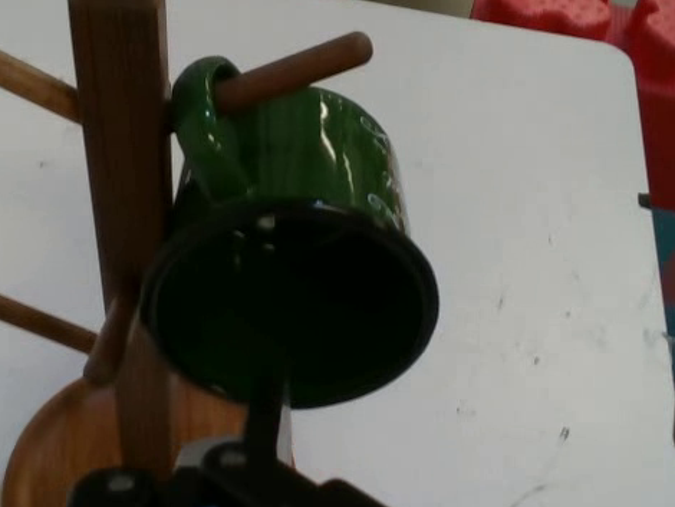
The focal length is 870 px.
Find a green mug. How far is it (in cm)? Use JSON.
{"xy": [287, 270], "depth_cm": 31.9}
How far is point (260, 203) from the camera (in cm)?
24.1
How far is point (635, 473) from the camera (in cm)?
50.0
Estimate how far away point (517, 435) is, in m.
0.508
